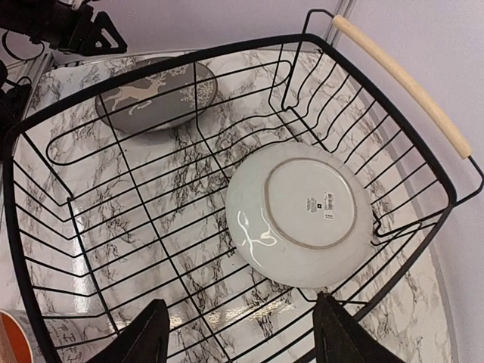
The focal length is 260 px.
- Alignment to the dark grey reindeer plate at [140, 113], two components please: lateral and vertical. Answer in inches.
- The lateral and vertical move bringing the gripper in line with the dark grey reindeer plate at [140, 113] is 6.4 inches left and 0.2 inches up.
- From the camera, how far is the dark grey reindeer plate at [140, 113]? Answer in inches.
- From the viewpoint of this photo, the dark grey reindeer plate at [140, 113] is 16.0 inches away.
